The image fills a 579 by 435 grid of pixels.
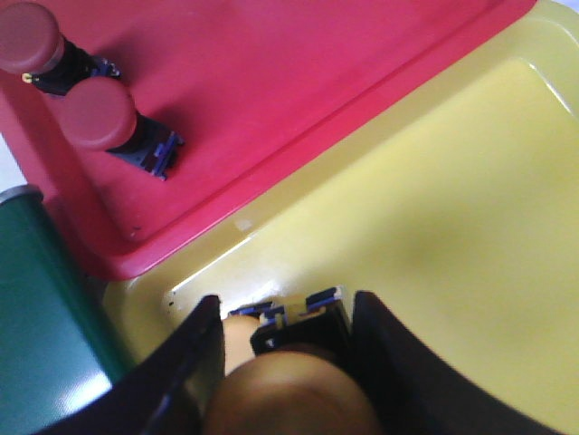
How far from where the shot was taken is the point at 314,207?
0.950 ft

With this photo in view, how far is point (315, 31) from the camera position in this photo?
305mm

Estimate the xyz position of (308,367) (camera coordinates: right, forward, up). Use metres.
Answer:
(0.004, 0.091, -0.033)

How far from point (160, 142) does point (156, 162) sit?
0.045ft

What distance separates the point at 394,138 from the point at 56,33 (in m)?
0.205

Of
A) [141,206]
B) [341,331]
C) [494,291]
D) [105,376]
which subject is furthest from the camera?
[141,206]

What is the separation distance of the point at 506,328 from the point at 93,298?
0.768 feet

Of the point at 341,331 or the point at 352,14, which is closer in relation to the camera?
the point at 341,331

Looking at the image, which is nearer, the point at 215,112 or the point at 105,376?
the point at 105,376

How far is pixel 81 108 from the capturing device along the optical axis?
0.229 m

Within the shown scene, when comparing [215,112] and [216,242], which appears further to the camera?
[215,112]

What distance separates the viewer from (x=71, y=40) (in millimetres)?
322

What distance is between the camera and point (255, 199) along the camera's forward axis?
26.6cm

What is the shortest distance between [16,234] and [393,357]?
217mm

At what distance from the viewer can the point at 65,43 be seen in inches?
9.93

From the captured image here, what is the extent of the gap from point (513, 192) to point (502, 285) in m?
0.058

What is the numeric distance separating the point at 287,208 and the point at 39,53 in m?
0.163

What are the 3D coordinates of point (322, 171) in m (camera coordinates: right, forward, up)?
(0.023, 0.283, 0.023)

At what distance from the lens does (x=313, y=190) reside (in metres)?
0.290

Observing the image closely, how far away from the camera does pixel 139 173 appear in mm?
302

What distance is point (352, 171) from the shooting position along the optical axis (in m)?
0.291

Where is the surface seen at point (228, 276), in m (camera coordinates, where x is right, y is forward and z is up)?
(-0.037, 0.288, -0.045)

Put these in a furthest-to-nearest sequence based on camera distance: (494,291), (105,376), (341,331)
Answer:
(494,291) > (105,376) > (341,331)
